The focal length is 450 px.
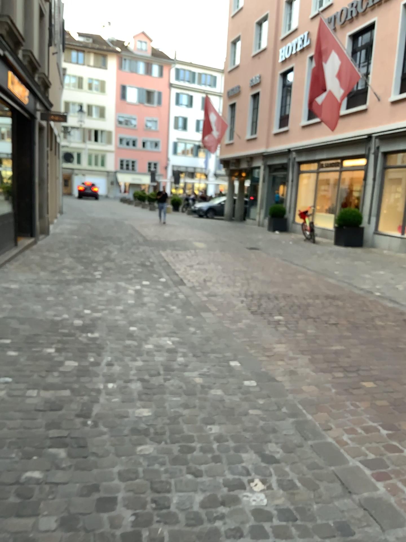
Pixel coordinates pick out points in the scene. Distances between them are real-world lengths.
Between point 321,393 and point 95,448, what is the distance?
5.37ft

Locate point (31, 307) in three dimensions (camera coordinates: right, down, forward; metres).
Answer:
(-1.83, 0.45, 4.88)

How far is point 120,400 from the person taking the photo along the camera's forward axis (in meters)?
2.92

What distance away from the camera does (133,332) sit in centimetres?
433

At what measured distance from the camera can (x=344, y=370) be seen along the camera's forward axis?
364cm

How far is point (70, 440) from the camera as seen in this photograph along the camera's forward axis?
2402 millimetres

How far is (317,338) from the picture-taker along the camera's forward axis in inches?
175

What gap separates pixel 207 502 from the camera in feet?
6.54

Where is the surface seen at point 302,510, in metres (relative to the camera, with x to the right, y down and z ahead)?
(0.44, 1.08, 2.00)

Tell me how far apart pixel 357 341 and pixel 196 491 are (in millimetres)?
2821

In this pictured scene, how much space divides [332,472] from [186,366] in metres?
1.54

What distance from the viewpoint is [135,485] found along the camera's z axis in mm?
2074

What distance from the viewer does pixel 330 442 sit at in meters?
2.56

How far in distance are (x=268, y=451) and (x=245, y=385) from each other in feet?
2.89

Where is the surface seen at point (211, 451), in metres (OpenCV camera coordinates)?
(0.05, 0.98, 2.39)

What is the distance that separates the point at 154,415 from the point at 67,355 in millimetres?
1186

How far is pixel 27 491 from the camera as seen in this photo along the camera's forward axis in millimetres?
1975
